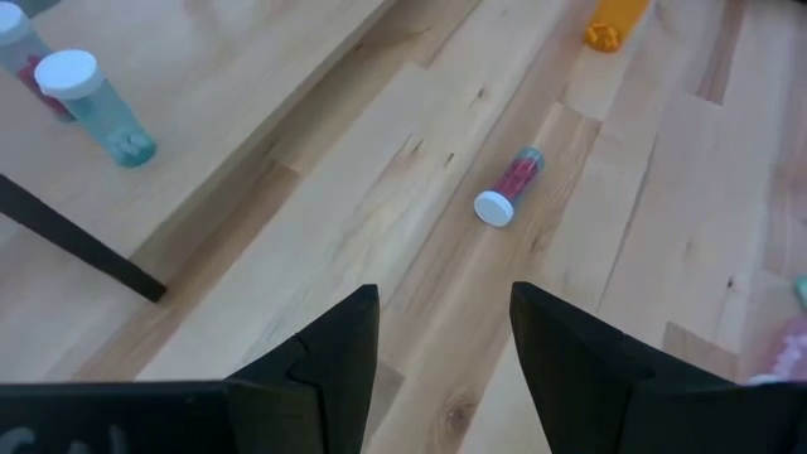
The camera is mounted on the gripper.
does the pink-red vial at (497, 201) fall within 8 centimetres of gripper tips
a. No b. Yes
a
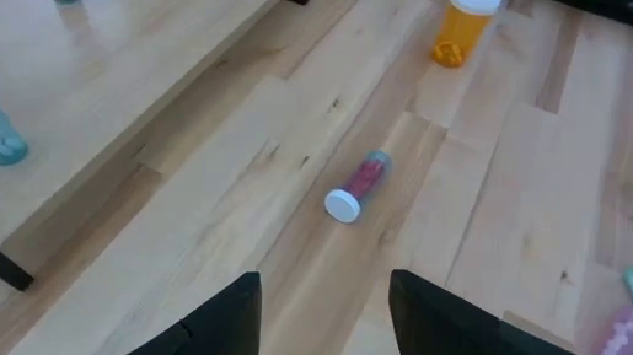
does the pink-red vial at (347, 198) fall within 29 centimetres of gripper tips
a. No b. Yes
b
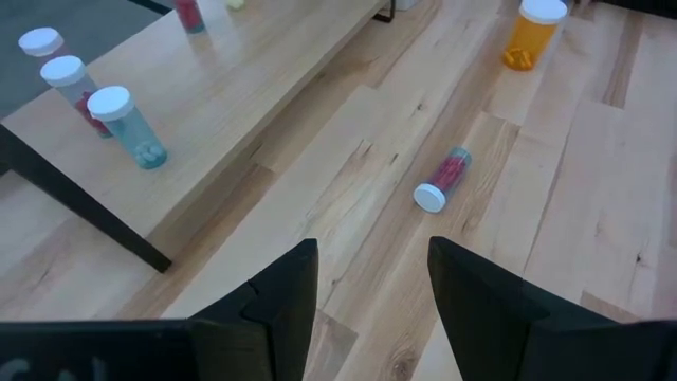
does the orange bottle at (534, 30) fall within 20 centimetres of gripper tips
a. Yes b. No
b
